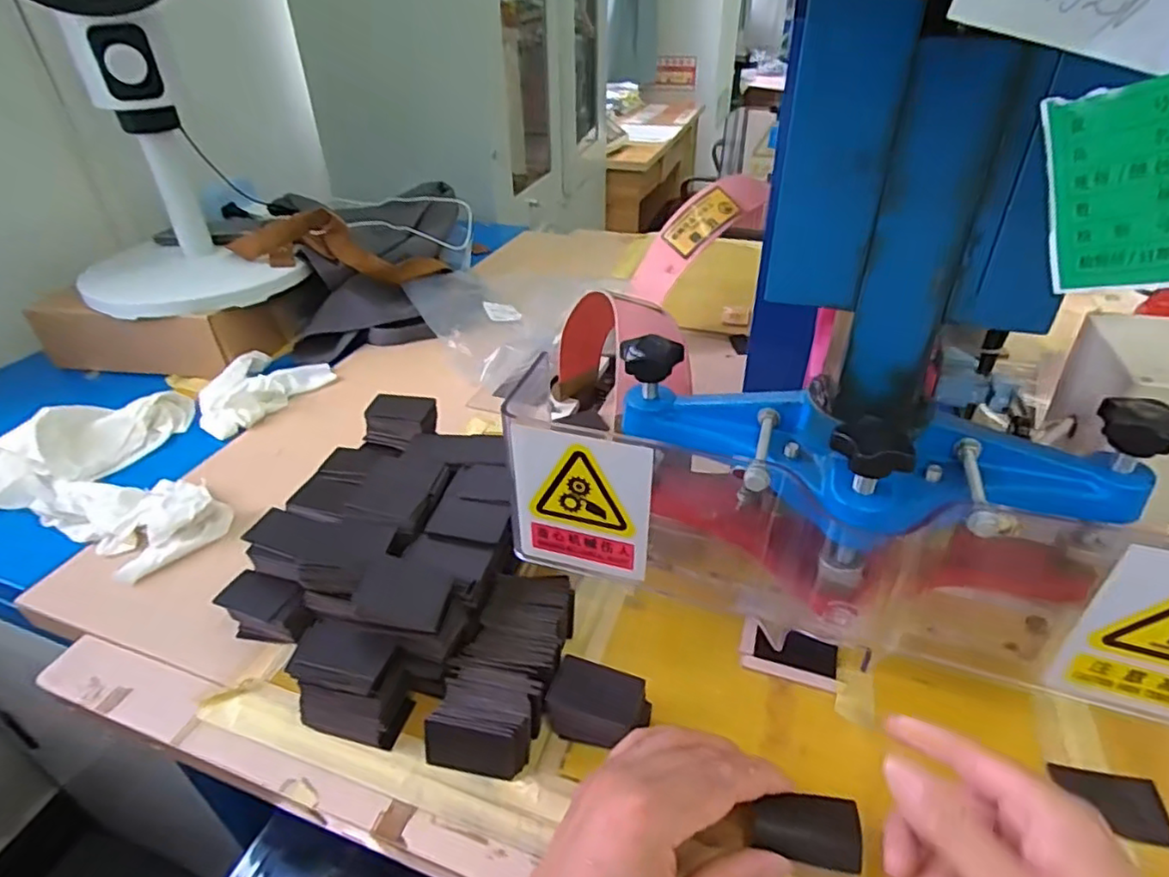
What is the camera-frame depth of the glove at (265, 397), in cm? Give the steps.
Edge pixels: (205, 431), (326, 364)
True span across the view ≈ 16.2 cm
Span in the image = √((326 − 205)² + (431 − 364)²) = 138 px
Focal length ≈ 640 px
Distance = focal length × true span ÷ span in the image = 640 × 16.2 ÷ 138 = 75.1 cm
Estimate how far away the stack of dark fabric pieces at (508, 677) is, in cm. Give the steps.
Edge pixels: (532, 576), (467, 772)
True span across the view ≈ 13.8 cm
Span in the image = √((532 − 467)² + (772 − 576)²) = 206 px
Distance = focal length × true span ÷ span in the image = 640 × 13.8 ÷ 206 = 42.9 cm
